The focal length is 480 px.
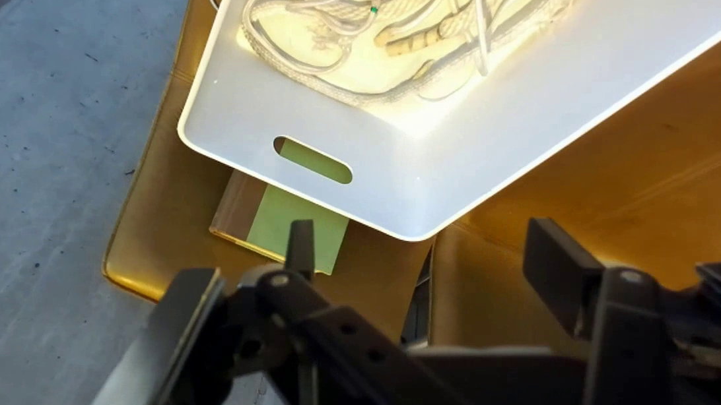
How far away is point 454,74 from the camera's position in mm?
550

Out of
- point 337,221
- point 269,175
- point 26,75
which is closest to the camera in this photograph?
point 269,175

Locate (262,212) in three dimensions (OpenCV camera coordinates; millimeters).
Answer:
(-112, 11, 547)

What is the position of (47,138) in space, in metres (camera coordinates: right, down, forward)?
(-0.438, -0.089, 0.657)

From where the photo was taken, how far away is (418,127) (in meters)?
0.618

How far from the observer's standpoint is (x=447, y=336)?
0.680m

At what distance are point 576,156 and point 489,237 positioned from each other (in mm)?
179

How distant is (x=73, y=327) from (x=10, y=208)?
0.172 metres

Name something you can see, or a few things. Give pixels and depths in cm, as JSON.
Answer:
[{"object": "white rectangular plastic bin", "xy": [391, 200], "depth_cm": 57.0}, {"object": "tan leather chair", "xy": [163, 232], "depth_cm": 52.8}]

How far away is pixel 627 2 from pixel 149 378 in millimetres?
444

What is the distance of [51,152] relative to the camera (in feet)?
2.143

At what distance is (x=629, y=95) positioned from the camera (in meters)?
0.363

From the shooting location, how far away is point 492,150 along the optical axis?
48.8 centimetres

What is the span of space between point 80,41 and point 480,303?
2.444ft

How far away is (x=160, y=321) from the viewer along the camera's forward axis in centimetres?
10.0

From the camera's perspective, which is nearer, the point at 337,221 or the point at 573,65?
the point at 573,65

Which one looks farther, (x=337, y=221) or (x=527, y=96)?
(x=337, y=221)

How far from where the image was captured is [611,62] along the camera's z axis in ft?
1.271
